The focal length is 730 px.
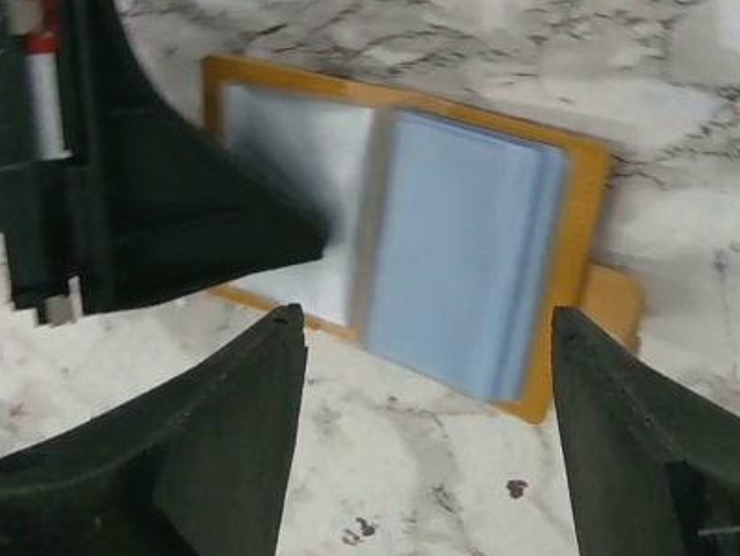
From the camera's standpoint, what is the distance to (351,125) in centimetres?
26.9

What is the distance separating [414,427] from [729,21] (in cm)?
19.3

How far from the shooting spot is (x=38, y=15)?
7.56 inches

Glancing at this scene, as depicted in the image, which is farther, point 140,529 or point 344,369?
point 344,369

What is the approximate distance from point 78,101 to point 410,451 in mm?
185

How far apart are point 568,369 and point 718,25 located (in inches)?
5.52

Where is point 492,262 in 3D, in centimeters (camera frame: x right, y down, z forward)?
(4.2, -0.6, 24.9)

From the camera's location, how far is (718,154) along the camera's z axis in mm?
214

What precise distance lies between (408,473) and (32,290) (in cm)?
16.8

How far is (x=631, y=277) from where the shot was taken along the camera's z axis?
24.0cm

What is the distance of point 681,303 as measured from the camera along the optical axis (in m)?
0.234

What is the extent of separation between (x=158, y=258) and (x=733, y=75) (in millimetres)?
193

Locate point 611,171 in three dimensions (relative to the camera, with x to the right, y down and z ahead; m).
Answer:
(0.080, -0.035, 0.232)

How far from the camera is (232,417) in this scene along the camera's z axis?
0.347 feet

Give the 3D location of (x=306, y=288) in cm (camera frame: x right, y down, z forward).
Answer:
(-2.5, 0.4, 30.2)

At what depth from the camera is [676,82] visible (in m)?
0.214

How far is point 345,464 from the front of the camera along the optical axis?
1.076 feet

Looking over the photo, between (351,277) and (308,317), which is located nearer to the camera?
(351,277)

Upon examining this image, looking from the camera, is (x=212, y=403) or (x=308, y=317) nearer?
(x=212, y=403)

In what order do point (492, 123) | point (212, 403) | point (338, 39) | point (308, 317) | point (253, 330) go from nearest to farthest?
point (212, 403), point (253, 330), point (492, 123), point (338, 39), point (308, 317)

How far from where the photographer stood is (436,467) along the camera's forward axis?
0.304 meters

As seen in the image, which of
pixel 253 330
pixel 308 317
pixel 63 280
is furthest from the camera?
pixel 308 317

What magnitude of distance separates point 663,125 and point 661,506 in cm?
17.9
